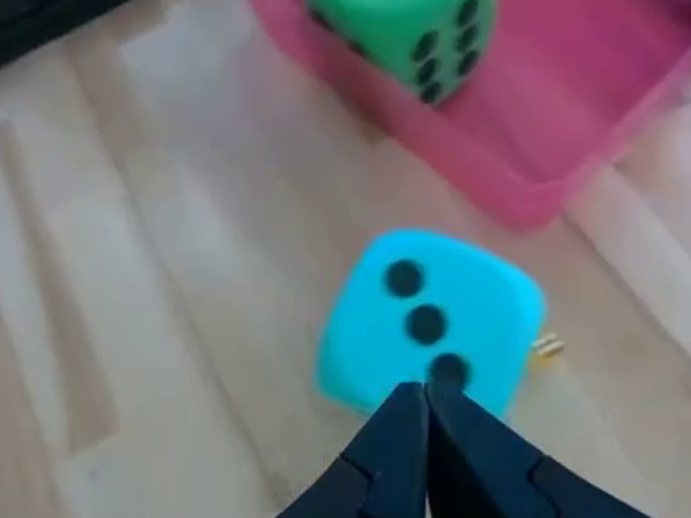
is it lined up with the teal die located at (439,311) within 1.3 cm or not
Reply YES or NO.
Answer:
NO
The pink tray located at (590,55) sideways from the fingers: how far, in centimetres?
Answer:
Right 12.0 cm
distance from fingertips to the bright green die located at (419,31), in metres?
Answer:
0.239 m
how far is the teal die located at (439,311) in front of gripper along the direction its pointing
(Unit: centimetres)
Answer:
12.6 cm
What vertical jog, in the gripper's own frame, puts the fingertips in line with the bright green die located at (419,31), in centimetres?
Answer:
Up 8.4 cm
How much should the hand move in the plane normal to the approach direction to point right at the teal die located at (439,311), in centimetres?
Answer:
Right 1.5 cm and down 2.7 cm
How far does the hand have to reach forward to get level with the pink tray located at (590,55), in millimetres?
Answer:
292 mm
